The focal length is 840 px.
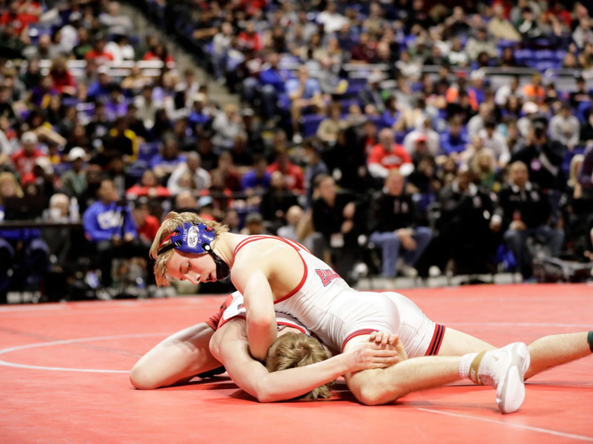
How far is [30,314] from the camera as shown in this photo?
8245 mm

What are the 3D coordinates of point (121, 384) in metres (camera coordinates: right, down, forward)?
(-0.90, 0.84, 4.34)

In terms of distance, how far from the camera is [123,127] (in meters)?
12.4

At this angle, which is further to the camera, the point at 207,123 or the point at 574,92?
the point at 574,92

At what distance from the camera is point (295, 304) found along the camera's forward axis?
395cm

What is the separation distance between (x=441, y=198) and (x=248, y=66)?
19.1 feet

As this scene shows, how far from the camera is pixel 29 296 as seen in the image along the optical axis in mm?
10219

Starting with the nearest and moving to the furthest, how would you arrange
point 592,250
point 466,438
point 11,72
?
point 466,438 → point 592,250 → point 11,72

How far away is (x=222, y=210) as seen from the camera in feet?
34.8

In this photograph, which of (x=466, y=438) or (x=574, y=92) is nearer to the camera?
(x=466, y=438)

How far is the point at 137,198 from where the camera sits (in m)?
10.2

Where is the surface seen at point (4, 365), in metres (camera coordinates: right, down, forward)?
(-1.76, 0.87, 5.07)

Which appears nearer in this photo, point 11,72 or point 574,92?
point 11,72

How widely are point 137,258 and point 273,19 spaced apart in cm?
905

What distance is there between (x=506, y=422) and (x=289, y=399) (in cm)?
104

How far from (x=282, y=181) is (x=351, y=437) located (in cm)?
855

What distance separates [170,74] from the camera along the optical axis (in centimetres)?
1440

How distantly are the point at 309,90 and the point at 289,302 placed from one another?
11.5 m

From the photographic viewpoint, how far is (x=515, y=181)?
11178mm

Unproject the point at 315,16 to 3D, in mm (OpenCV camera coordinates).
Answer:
(415, -4528, 18580)

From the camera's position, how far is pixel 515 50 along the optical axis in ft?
61.6

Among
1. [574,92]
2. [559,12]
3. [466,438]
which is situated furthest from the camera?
[559,12]

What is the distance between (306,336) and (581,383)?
1329mm
